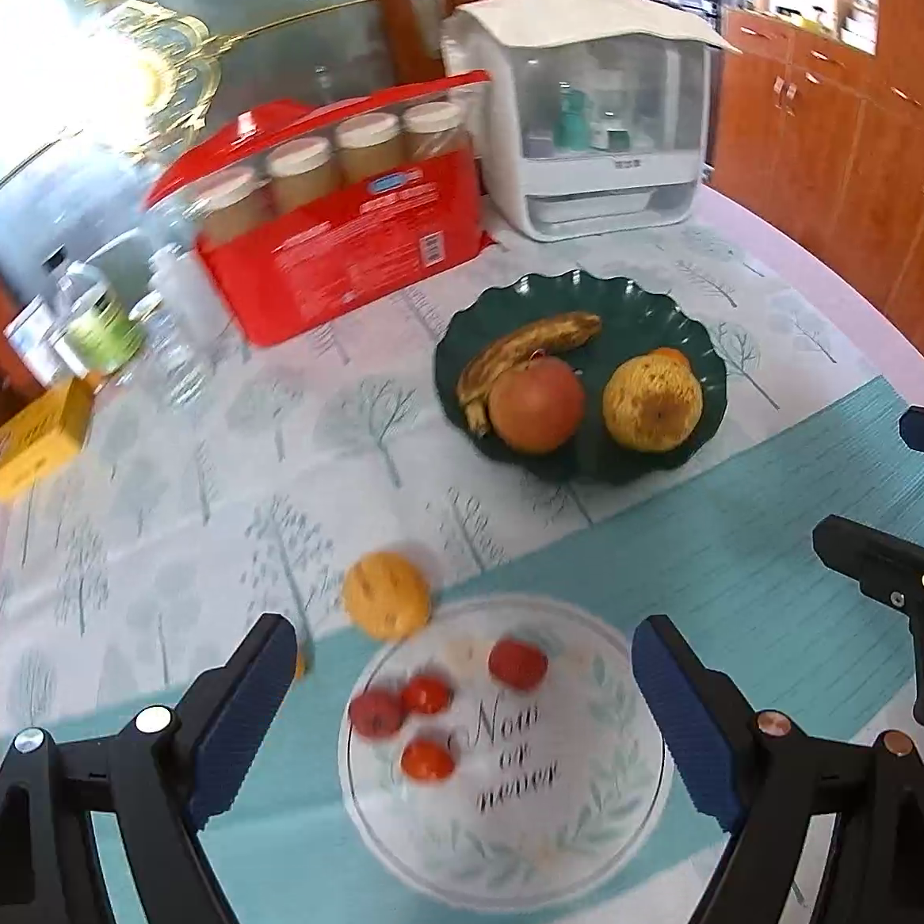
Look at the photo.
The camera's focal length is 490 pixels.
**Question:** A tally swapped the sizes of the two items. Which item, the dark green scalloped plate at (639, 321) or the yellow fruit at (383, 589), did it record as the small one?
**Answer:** The dark green scalloped plate.

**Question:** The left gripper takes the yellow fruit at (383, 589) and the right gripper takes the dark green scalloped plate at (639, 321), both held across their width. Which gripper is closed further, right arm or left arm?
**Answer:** Left arm.

